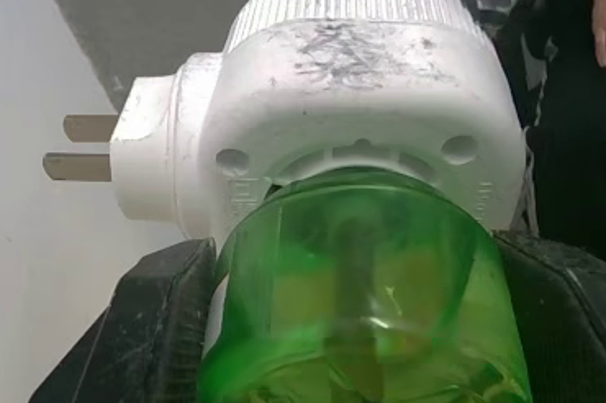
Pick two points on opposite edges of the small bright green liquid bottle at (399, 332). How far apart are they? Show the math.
Actual size ≈ 3.6 cm
Edge pixels: (208, 332), (516, 332)
Apparent size = 516 - 208 = 308 px
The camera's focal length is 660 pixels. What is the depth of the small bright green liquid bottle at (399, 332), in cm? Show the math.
Depth = focal length × actual size / apparent size = 660 × 3.6 / 308 = 7.7 cm
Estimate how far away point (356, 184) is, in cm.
8.1
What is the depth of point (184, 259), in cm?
8.6
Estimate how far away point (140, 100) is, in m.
0.112
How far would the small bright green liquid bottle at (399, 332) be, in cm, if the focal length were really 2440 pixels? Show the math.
Depth = focal length × actual size / apparent size = 2440 × 3.6 / 308 = 28.5 cm
